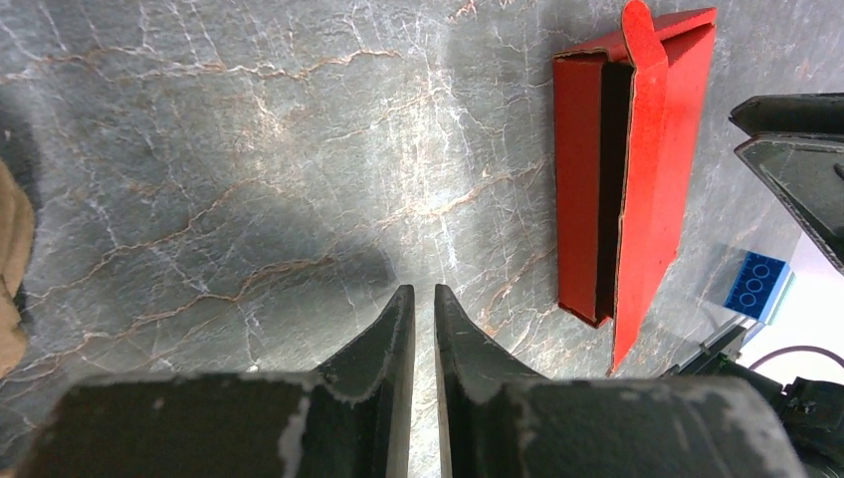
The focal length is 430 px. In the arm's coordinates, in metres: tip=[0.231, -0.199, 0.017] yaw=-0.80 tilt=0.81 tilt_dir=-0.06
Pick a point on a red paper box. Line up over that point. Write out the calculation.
Red paper box: pixel (652, 97)
Where the gripper would land: (404, 282)
Offset right in the picture ≈ 0.064 m
Offset up in the picture ≈ 0.065 m
Picture right, in the arm's axes = (cos(yaw), sin(yaw)) = (cos(-0.80), sin(-0.80)) = (0.697, -0.717)
Picture up, in the arm's axes = (-sin(yaw), cos(yaw)) = (0.717, 0.697)
Move = offset right · picture right + offset up · picture up = 0.064 · (0.697, -0.717) + 0.065 · (0.717, 0.697) = (0.091, -0.001) m
Goal = tip + move = (0.231, -0.199) + (0.091, -0.001) = (0.322, -0.200) m
Length of the move = √(0.091² + (-0.001)²) = 0.091 m
Lined up to begin with (within 0.02 m)? 0.091 ≥ 0.02, so no
